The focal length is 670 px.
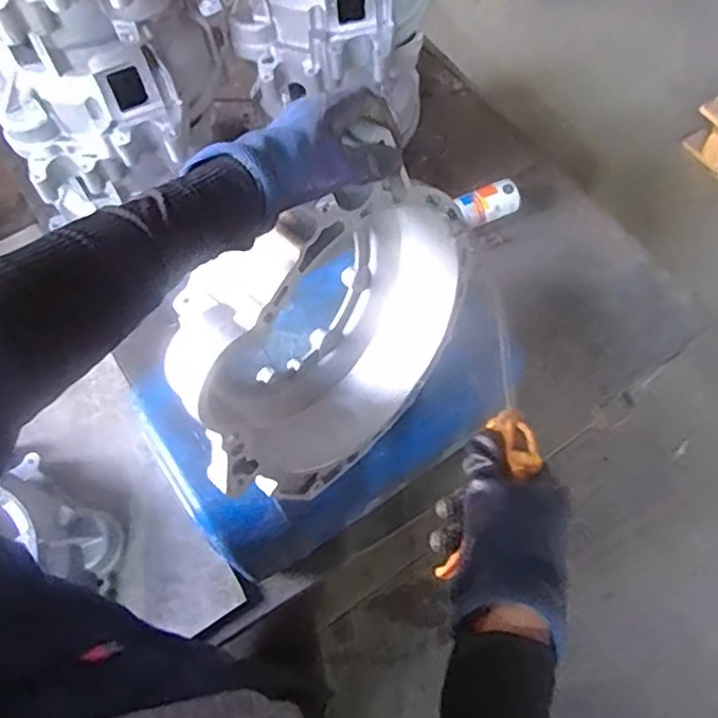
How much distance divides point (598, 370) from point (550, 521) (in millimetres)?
728

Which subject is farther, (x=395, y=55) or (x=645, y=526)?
(x=645, y=526)

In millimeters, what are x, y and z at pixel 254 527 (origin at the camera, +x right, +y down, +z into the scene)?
(-122, 197, 778)

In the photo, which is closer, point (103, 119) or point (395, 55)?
point (103, 119)

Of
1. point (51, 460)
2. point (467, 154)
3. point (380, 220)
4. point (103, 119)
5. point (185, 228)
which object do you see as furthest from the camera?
point (467, 154)

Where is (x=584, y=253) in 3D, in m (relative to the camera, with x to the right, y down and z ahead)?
(0.397, -0.186, 1.176)

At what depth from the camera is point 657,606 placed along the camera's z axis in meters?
1.40

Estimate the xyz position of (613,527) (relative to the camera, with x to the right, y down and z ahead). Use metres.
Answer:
(0.565, 0.374, 1.479)

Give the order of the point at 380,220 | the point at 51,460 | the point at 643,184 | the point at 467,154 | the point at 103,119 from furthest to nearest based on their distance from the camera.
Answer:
the point at 643,184 > the point at 467,154 > the point at 51,460 > the point at 103,119 > the point at 380,220

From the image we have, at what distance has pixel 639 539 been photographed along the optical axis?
147.1 cm

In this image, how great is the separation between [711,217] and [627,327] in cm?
105.6

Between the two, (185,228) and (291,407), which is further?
(291,407)

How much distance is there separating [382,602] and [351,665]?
0.13 metres

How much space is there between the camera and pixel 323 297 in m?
0.89

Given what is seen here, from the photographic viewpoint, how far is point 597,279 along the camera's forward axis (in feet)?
3.77

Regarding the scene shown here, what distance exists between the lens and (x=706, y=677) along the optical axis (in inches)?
51.56

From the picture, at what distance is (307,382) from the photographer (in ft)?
2.62

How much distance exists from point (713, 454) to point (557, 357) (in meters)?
0.68

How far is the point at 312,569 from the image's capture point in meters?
0.94

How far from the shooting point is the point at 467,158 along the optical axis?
51.46 inches

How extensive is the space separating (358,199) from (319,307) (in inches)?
13.88

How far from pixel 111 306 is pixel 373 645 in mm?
1093

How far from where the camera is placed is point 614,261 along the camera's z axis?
1.16m
